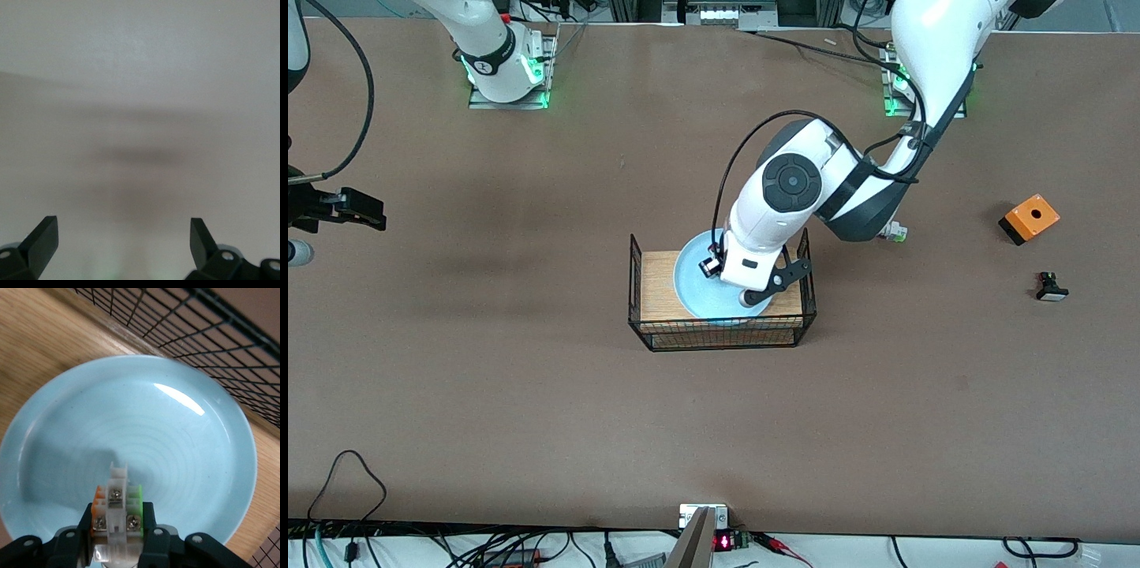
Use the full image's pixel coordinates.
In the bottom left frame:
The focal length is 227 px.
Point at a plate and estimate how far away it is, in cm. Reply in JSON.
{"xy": [191, 457], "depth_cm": 17.8}
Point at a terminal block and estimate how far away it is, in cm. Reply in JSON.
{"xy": [116, 506], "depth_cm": 12.7}
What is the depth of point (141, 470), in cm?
17.6
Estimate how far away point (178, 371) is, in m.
0.15
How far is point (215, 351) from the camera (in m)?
0.12
